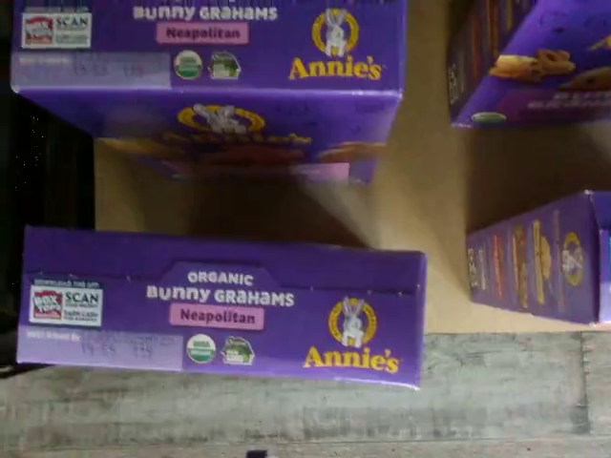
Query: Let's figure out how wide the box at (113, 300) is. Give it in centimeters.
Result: 4.4 cm
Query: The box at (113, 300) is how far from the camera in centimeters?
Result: 19.3 cm
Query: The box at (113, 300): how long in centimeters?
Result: 13.4 cm
